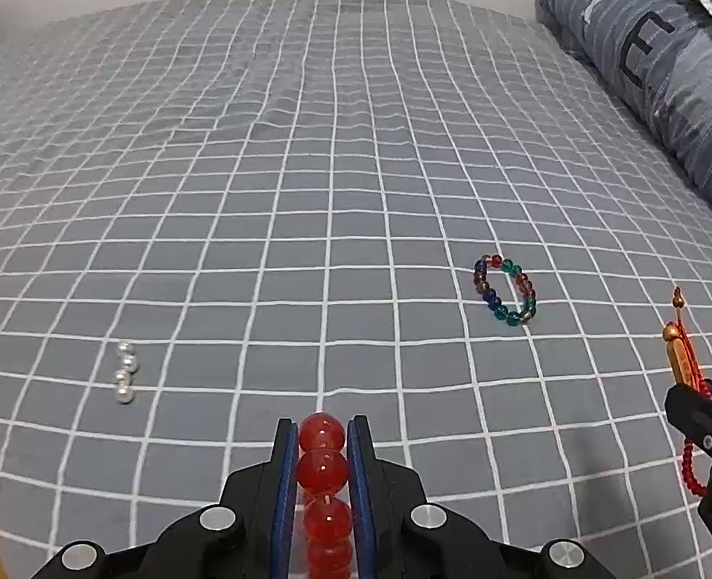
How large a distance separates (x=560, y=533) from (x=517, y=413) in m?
0.080

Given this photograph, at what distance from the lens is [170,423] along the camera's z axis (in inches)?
9.25

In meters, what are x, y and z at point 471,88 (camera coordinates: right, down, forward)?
(0.191, -0.330, 0.667)

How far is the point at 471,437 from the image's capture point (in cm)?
24.7

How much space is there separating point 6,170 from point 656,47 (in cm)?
100.2

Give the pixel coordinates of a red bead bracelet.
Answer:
(324,506)

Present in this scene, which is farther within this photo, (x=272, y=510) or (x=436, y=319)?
(x=436, y=319)

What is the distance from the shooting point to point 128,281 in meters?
0.315

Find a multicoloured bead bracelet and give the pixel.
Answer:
[504, 291]

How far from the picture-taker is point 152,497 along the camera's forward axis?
201 millimetres

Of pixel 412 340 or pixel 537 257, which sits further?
pixel 537 257

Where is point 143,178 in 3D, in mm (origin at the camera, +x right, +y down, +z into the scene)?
(-219, -121, 424)

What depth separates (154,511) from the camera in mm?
196

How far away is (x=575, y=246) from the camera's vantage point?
396 mm

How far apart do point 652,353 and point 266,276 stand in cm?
31.5

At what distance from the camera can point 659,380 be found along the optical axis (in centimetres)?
28.6

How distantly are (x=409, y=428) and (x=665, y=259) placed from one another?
360mm

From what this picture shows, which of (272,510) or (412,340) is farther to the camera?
(412,340)

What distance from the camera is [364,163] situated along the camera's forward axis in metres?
0.467
